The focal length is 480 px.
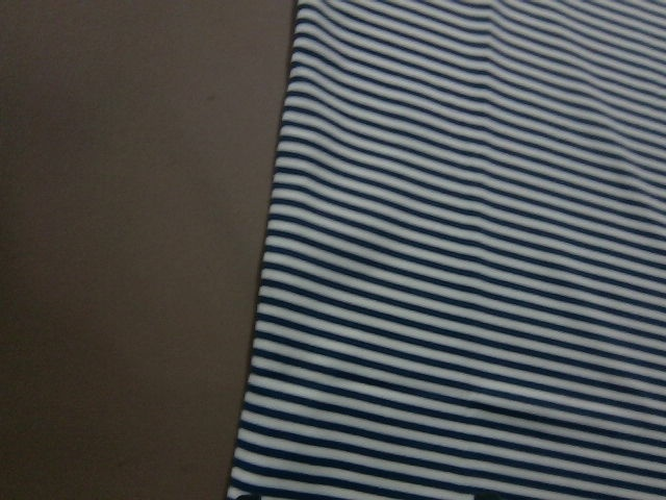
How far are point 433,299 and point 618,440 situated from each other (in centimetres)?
10.5

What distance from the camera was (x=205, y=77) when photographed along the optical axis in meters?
0.19

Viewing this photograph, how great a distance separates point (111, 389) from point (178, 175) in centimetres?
8.0

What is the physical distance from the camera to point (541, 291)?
0.703ft

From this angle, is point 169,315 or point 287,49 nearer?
point 169,315

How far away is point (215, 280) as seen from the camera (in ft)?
0.59

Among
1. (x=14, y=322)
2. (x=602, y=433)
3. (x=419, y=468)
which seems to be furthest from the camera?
(x=602, y=433)

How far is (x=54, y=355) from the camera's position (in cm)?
16.6

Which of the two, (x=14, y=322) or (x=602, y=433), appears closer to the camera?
(x=14, y=322)

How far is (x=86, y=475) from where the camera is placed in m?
0.16

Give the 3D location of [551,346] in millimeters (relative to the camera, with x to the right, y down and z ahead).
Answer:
(95, 41, 211)

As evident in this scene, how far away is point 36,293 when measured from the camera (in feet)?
0.55

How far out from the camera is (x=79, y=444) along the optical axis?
0.537 feet

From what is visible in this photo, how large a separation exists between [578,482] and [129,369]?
187 millimetres

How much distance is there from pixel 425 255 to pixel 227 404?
9.9 centimetres

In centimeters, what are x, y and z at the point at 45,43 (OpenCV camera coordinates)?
(-10.9, -7.9, 18.1)

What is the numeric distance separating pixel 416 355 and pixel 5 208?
16.2 centimetres

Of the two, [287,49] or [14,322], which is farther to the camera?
[287,49]

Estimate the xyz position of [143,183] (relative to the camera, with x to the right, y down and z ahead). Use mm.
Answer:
(-71, -26, 181)

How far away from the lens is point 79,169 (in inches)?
6.99

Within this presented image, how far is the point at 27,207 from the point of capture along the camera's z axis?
0.564 feet

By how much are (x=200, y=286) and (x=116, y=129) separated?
2.65 inches

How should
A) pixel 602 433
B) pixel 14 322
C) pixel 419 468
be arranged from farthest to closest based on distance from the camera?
pixel 602 433 > pixel 419 468 > pixel 14 322
